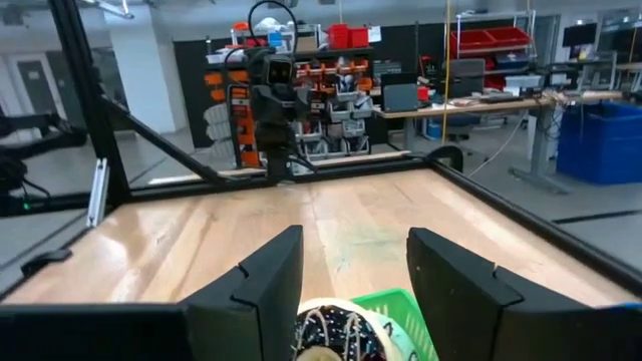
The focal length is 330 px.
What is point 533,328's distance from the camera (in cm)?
5.1

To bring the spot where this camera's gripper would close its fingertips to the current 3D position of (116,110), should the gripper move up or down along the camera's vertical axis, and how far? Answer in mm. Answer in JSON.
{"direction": "up", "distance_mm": 166}

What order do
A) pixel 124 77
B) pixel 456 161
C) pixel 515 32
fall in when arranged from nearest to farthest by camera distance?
pixel 456 161 < pixel 515 32 < pixel 124 77

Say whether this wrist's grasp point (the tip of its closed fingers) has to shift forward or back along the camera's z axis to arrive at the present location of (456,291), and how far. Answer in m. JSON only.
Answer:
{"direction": "back", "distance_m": 0.035}

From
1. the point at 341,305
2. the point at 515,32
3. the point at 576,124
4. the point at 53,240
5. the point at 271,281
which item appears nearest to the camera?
the point at 271,281

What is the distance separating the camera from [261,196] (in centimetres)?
64.6

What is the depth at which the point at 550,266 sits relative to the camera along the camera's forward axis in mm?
388

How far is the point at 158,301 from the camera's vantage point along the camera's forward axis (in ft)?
1.184

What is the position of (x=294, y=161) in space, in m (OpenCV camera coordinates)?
(-0.063, -0.045, 0.724)

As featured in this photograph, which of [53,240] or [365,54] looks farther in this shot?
[365,54]

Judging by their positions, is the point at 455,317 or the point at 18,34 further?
the point at 18,34

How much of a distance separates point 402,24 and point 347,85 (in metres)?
2.720

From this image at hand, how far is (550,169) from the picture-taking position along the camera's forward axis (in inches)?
119.32

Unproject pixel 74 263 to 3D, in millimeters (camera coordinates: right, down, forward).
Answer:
(-340, 111, 442)

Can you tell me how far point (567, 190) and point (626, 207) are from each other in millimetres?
391

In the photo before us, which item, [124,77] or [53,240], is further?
[124,77]

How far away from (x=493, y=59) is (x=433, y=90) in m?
2.036

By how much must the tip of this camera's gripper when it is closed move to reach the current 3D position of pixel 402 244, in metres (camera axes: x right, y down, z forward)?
(0.101, 0.067, 0.343)

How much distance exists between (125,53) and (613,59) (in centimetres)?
642.3

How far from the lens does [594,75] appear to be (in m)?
3.935

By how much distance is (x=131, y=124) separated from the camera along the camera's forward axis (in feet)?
2.179

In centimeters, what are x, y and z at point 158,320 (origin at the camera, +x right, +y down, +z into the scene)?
(-1.8, 1.5, 3.5)

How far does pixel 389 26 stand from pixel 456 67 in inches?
65.55

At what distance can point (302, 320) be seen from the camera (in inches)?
7.12

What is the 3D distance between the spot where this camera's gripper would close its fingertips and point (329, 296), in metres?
0.275

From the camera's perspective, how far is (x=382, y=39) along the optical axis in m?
4.396

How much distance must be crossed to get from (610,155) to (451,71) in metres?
1.449
